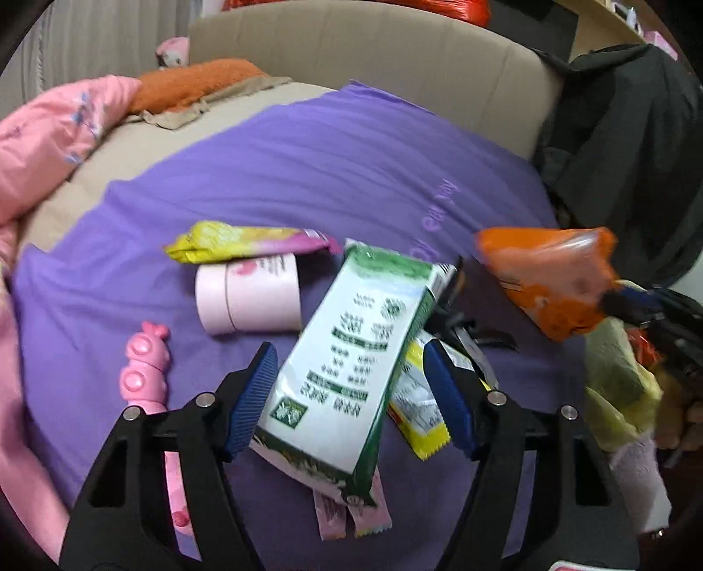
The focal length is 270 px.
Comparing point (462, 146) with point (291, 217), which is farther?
point (462, 146)

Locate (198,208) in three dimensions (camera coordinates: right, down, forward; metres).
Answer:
(-0.153, -0.073, 0.238)

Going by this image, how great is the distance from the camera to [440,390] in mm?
90

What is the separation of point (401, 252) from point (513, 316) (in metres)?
0.120

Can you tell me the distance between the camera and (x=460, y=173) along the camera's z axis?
1.240 feet

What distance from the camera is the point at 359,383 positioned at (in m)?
0.114

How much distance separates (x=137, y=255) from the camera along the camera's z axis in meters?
0.190

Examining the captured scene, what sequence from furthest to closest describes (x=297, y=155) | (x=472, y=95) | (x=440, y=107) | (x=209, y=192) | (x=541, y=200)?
1. (x=440, y=107)
2. (x=472, y=95)
3. (x=541, y=200)
4. (x=297, y=155)
5. (x=209, y=192)

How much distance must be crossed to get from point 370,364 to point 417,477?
86 mm

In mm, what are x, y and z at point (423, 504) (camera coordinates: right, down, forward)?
(45, 133, 113)

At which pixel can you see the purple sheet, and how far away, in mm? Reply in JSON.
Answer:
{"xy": [308, 154], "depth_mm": 339}

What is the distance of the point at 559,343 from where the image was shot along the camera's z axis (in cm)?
19.8

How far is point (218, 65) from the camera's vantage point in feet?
1.633

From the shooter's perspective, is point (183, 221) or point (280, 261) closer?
point (280, 261)

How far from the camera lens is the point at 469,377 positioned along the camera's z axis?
82 mm

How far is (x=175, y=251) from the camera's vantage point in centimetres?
15.6

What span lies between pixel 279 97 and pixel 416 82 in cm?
38.3

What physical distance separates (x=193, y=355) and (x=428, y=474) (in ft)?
0.555
